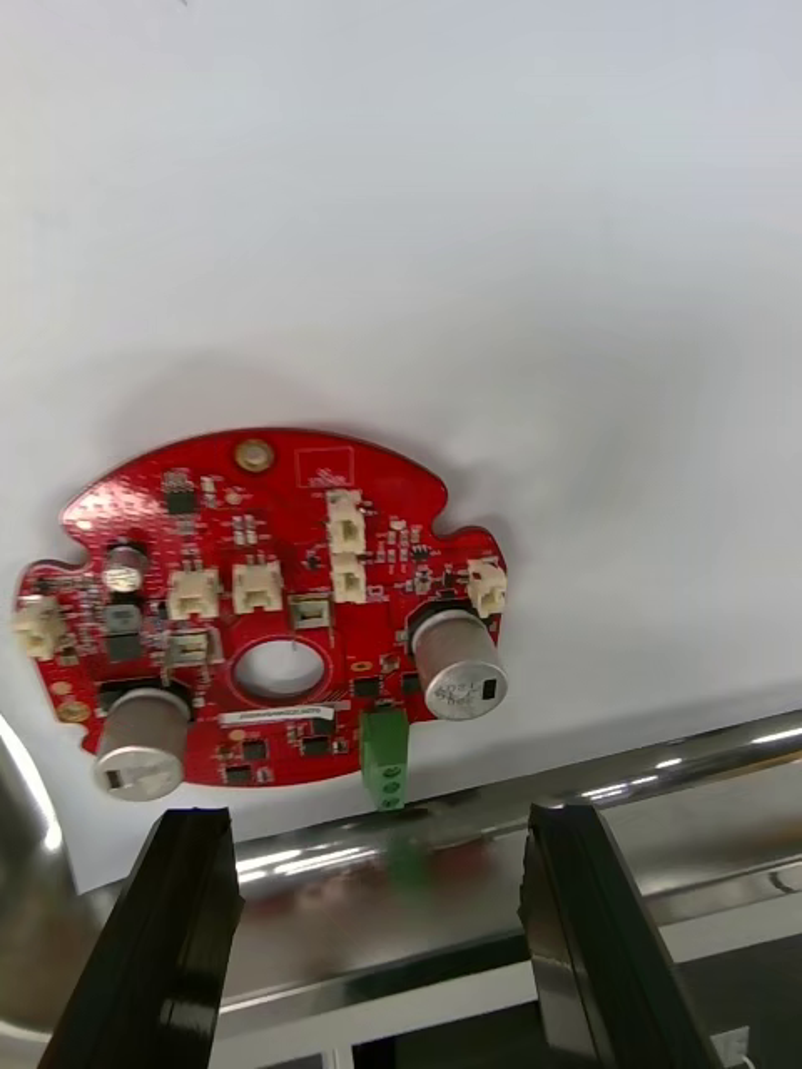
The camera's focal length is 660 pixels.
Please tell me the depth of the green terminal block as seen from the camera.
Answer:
It's about 0.138 m away.
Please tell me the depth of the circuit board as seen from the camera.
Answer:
Estimated at 0.116 m.
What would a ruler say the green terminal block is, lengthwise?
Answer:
Somewhere around 0.021 m.
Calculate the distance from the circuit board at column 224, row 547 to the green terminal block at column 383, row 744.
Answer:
Roughly 0.055 m in a straight line.
